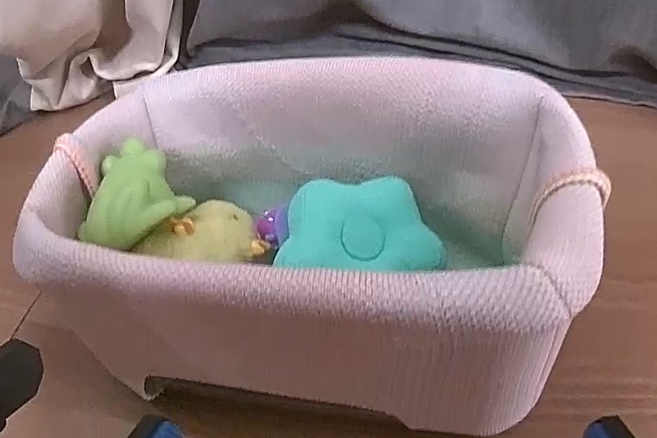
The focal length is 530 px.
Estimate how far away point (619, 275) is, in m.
0.292
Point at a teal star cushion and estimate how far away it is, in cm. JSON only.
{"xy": [366, 227], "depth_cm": 23.5}
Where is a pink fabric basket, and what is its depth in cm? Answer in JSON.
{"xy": [456, 351], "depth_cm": 15.8}
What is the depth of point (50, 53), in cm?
42.3
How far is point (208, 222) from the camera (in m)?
0.233
